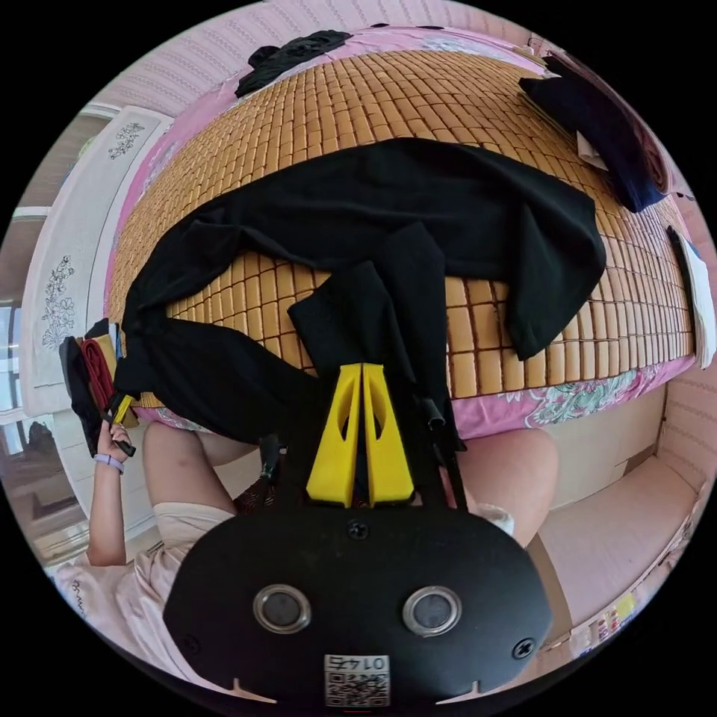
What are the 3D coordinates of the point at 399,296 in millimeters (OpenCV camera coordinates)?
(34, -59, 171)

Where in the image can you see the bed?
[582,392]

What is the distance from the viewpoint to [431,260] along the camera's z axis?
0.163 metres

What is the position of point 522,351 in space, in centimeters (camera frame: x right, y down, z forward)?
(13.9, -1.2, 14.7)

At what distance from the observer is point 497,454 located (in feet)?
0.586

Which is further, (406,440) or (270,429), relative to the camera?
(270,429)

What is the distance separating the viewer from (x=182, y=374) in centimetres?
26.8

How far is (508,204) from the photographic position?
0.455 feet

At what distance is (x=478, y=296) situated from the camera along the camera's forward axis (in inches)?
6.50

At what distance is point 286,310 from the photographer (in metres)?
0.217

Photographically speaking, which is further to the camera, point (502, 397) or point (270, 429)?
point (270, 429)

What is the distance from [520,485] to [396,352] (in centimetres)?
17.6

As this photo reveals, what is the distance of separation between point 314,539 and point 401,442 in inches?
1.76

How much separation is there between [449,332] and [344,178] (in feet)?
0.683

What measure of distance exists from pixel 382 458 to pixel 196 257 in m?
0.375

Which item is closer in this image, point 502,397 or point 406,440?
point 406,440

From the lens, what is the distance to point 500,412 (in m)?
0.178

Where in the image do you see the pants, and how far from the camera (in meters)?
(388, 209), 0.175 meters

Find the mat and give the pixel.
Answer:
(419, 97)

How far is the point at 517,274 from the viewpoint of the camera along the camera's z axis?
0.458 feet
